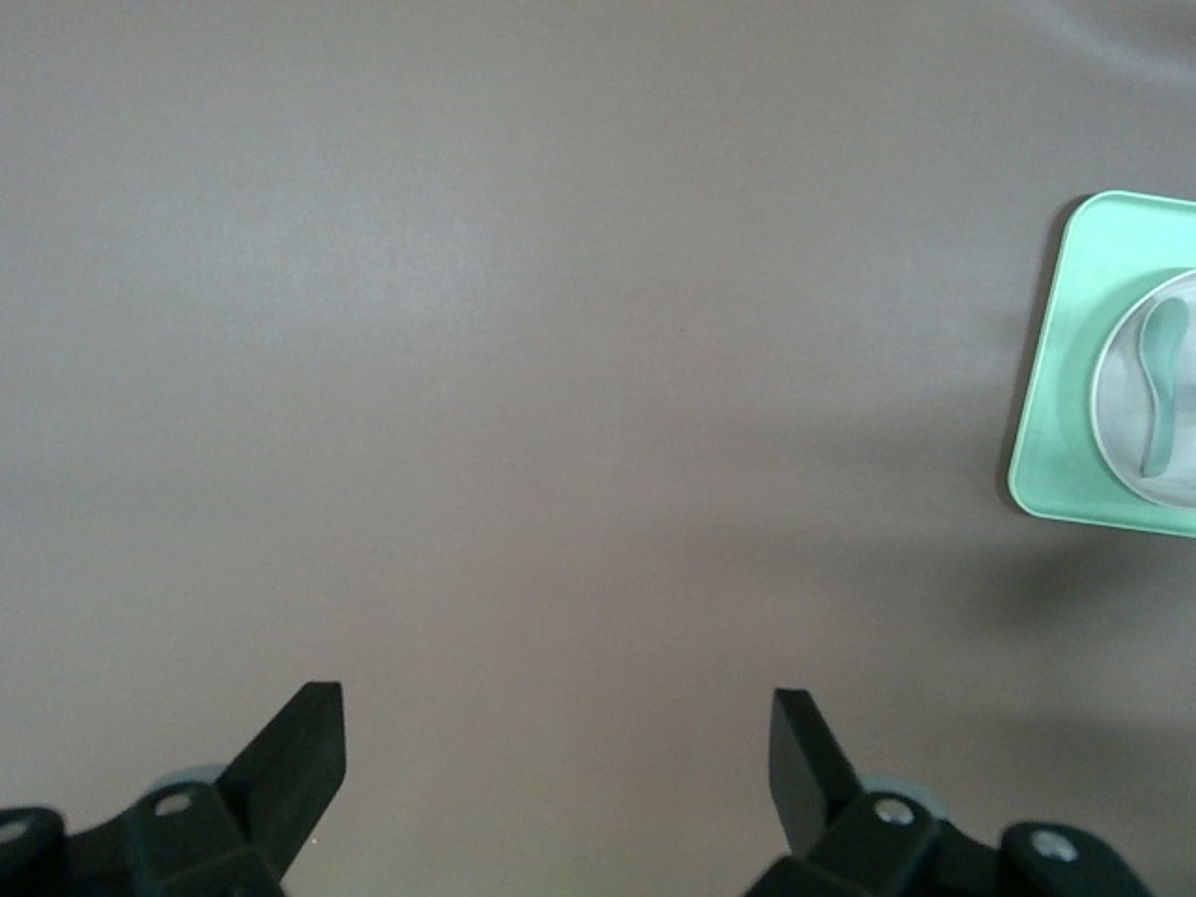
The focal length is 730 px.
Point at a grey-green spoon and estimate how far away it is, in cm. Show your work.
Pixel: (1165, 326)
Edges: (1145, 477), (1167, 299)
Span in the image = sqrt((1167 - 1145)^2 + (477 - 299)^2) = 179 px
Real span ≈ 14.4 cm
Depth = focal length * real span / span in the image = 730 * 14.4 / 179 = 58.7 cm
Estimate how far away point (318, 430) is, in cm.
60.0
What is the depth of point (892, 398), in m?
0.603
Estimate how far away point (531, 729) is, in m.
0.637
